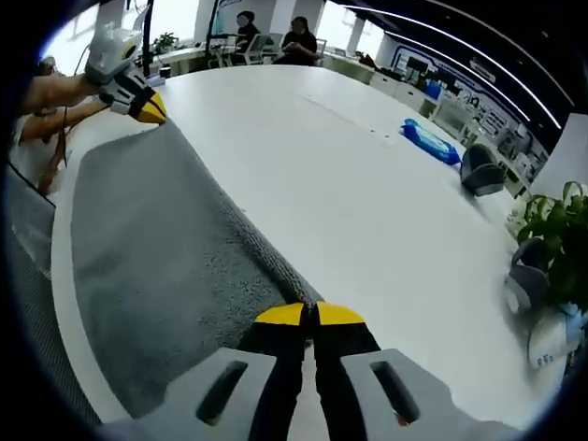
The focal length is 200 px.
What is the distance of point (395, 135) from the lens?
1.280 feet

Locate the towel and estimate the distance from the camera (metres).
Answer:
[154,249], 0.130 metres

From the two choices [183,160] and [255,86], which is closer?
[183,160]

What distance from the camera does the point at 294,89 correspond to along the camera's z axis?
46.7 cm

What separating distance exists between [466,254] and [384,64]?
6811mm

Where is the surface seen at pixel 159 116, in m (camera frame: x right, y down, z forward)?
(-0.202, -0.151, 0.212)

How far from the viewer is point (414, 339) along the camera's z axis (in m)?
0.128

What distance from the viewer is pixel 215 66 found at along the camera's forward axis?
1560 mm

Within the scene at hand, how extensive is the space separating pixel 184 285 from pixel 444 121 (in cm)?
271.6

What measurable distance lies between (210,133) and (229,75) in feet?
1.489

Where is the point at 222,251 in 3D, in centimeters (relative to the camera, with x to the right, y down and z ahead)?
(-5.4, 2.3, 13.9)

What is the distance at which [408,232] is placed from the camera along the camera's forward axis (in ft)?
0.669

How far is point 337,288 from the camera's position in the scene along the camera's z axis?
0.500 feet

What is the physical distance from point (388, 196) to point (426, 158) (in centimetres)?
23.5

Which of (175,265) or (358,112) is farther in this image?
(358,112)

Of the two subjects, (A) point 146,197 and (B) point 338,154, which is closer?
(A) point 146,197

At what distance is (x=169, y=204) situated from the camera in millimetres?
156

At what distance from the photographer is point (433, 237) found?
0.677 feet
